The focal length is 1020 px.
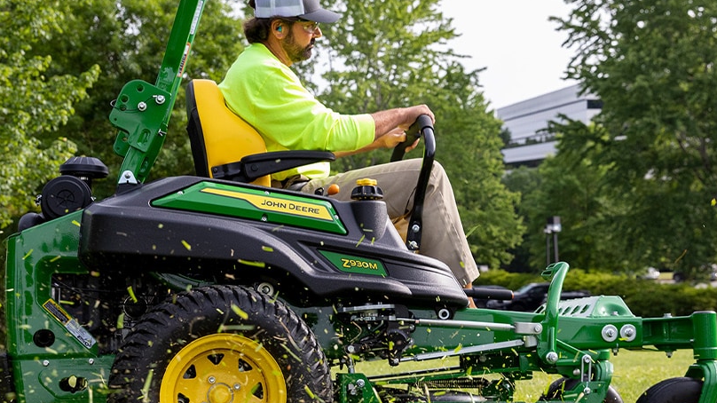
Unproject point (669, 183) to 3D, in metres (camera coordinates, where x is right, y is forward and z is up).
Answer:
(9.81, 32.02, 0.57)

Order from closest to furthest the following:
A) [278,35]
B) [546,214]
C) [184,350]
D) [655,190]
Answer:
[184,350] < [278,35] < [655,190] < [546,214]

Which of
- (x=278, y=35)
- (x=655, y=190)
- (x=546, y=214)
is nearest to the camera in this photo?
(x=278, y=35)

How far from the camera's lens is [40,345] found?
385 cm

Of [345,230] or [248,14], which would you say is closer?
[345,230]

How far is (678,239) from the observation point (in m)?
29.8

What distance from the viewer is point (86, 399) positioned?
3849 millimetres

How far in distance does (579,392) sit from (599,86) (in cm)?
2868

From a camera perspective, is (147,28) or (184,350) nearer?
(184,350)

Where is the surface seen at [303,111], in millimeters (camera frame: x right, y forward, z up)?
(-218, 4091, 361)

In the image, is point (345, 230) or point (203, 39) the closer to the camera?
point (345, 230)

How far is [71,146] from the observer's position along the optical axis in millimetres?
15305

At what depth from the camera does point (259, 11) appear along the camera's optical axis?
429cm

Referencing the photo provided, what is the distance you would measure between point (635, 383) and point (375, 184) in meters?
4.82

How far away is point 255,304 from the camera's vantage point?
12.1 feet

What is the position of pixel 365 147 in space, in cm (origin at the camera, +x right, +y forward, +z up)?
(3, 421, 22)

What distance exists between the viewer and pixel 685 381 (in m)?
4.49

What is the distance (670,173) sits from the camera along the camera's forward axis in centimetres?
3189

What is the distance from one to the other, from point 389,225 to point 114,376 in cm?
122

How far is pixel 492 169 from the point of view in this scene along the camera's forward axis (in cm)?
3127

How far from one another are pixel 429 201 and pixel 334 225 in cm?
57

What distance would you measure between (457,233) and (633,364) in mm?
8942

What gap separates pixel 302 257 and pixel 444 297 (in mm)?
625
